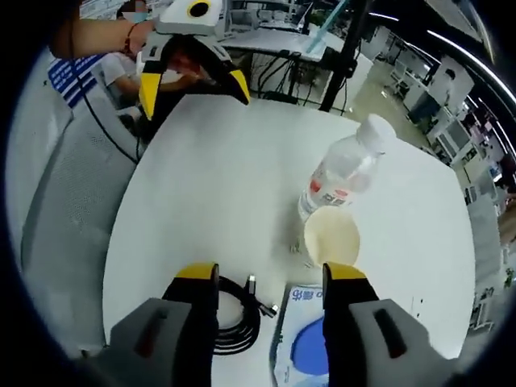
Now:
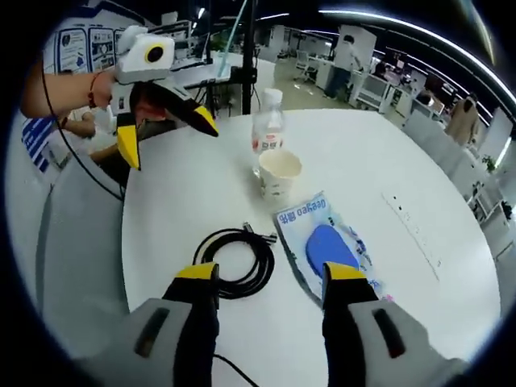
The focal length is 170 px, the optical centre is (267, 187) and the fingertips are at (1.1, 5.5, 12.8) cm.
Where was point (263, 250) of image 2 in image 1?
[252, 318]
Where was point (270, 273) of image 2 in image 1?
[249, 345]
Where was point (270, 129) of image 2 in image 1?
[347, 181]
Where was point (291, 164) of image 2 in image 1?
[347, 239]
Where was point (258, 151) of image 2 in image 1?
[315, 199]
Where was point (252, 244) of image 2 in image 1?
[245, 307]
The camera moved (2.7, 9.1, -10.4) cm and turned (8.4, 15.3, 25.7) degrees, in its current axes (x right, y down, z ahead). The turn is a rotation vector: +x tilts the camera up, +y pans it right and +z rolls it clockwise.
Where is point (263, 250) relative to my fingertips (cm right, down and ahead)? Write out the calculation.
In image 1: (252, 318)
Lens distortion: too large to triangulate
Depth ~ 23.9 cm
Right of the camera ~ -0.6 cm
Down from the camera ~ 9.2 cm
Offset = (right, down, depth) - fingertips = (-0.6, 9.2, 23.9) - (1.1, 5.5, 12.8) = (-1.7, 3.7, 11.1) cm
Between the fingers? no
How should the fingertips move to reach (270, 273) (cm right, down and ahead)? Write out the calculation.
In image 1: (249, 345)
Lens distortion: too large to triangulate
Depth ~ 21.6 cm
Right of the camera ~ 0.4 cm
Down from the camera ~ 12.0 cm
Offset = (right, down, depth) - fingertips = (0.4, 12.0, 21.6) - (1.1, 5.5, 12.8) = (-0.7, 6.5, 8.8) cm
Between the fingers? no
